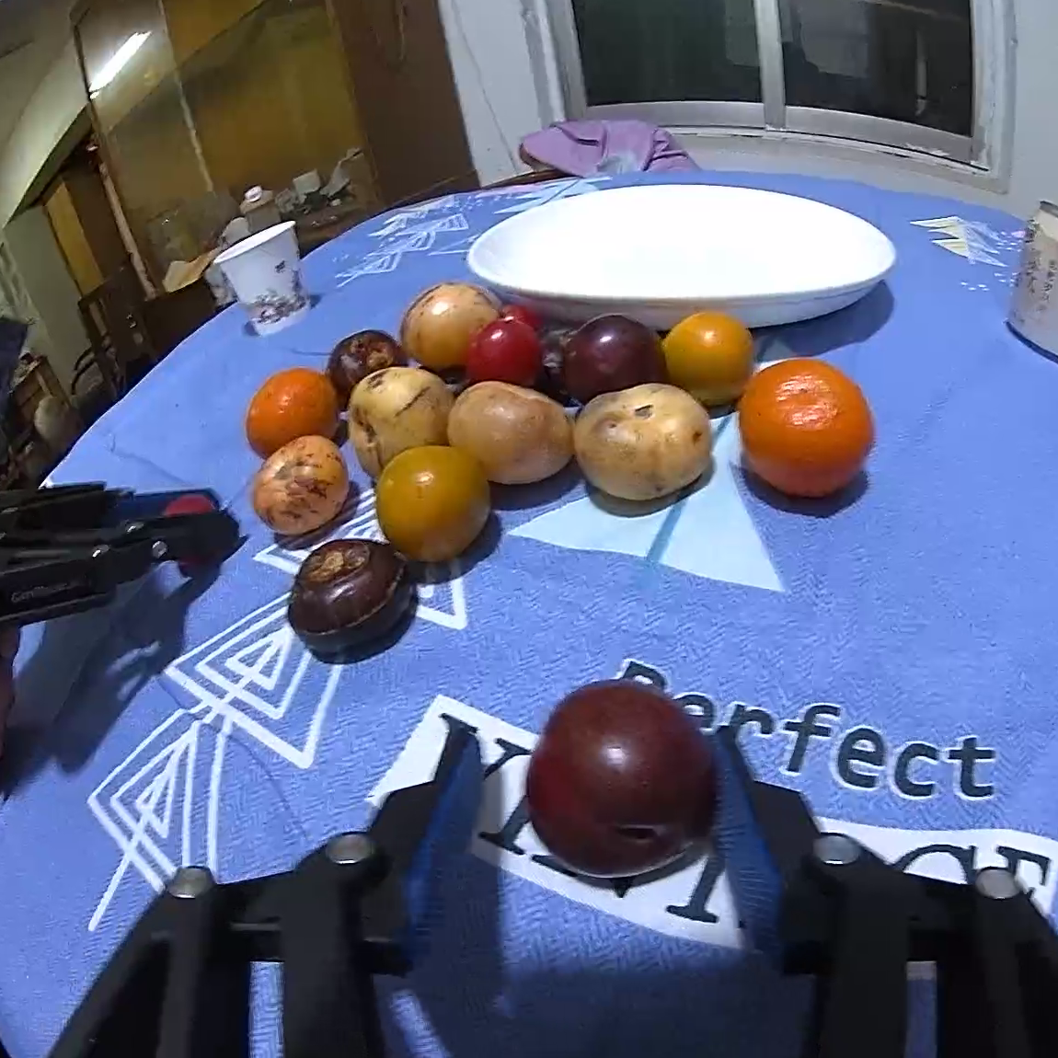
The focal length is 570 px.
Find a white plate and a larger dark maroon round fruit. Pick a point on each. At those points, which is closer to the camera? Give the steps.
White plate: at (656, 255), depth ≈ 32.9 cm
Larger dark maroon round fruit: at (620, 782), depth ≈ 9.5 cm
Depths: 9.5 < 32.9
Closer to the camera: larger dark maroon round fruit
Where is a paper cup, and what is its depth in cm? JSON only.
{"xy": [262, 267], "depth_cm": 33.4}
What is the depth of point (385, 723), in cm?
14.5
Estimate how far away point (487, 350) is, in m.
0.196
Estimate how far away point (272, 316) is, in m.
0.370
